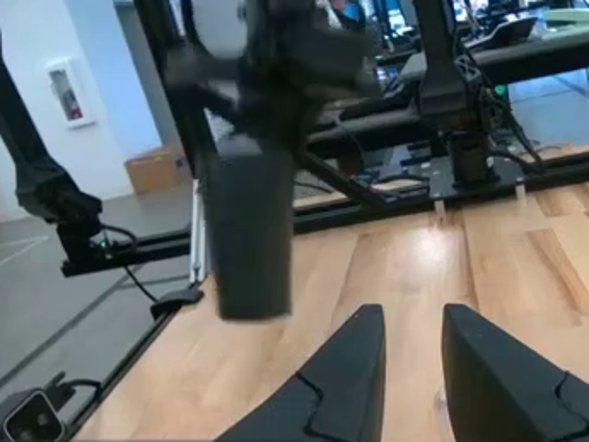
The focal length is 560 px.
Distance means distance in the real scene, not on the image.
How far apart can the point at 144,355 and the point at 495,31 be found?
97.8cm

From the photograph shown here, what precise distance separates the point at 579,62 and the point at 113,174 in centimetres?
498.8

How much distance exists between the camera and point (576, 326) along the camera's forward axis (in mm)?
387

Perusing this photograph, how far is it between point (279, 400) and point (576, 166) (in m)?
0.714

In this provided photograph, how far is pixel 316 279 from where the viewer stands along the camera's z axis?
598mm

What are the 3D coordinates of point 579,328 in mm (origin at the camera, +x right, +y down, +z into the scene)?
(211, 80, 384)

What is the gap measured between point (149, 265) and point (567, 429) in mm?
820

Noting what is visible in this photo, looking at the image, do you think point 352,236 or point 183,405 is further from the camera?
point 352,236

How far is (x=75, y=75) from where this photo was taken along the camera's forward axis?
17.125 ft

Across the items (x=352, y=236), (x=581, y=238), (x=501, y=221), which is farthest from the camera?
(x=352, y=236)

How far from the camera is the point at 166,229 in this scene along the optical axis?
0.916 meters

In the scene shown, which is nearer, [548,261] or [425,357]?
[425,357]

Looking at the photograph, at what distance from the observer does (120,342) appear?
2.019ft

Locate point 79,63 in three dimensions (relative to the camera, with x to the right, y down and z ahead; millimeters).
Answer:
(-1873, -1387, 5207)

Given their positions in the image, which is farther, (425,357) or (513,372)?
(425,357)

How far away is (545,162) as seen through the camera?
702 mm

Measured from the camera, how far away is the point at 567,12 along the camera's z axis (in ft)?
3.583

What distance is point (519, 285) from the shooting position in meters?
0.466

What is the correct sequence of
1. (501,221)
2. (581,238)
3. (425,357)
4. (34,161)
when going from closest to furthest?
(425,357), (581,238), (501,221), (34,161)

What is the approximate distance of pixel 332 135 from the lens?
1.127 metres

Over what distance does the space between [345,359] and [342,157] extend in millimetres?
1068

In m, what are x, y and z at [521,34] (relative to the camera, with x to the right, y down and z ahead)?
(0.479, -0.393, 1.119)

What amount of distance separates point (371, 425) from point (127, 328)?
24.28 inches
